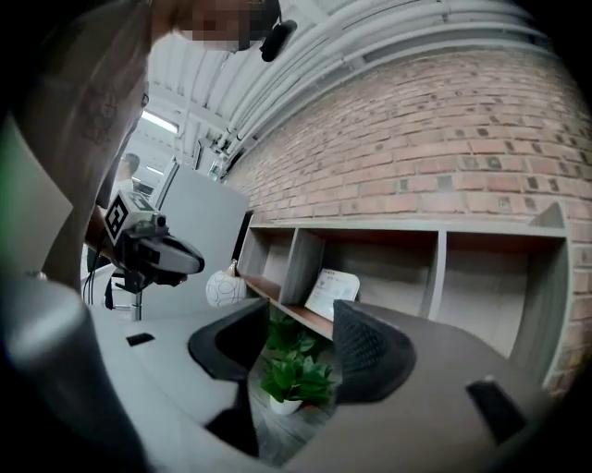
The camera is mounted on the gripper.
[request] How far off is point (268,186) from whoever took this picture?
[reply] Measured from the camera, point (268,186) is 37.6 inches away.
[request] What's the camera's distance to point (264,281)?
[reply] Point (264,281) has a depth from the camera of 22.0 inches.
[request] What's the distance to point (231,283) from the camera position?
[reply] Point (231,283) lies at roughly 15.4 inches from the camera.
[request] Which one's nearer, point (313,229) or point (297,151)?
[reply] Measured from the camera, the closer of point (313,229) and point (297,151) is point (313,229).
[request] Estimate the extra distance from the camera to point (291,198) compared with point (330,201).
[reply] The depth of point (291,198) minus the depth of point (330,201) comes out to 7.4 inches.
[request] distance point (330,201) and point (268,186)
[reply] The vector from point (330,201) to point (268,186) has a length of 23.5 inches.
[request] Distance from point (313,229) to point (297,151)?
[reply] A straight line from point (297,151) to point (313,229) would be 27.7 inches long.
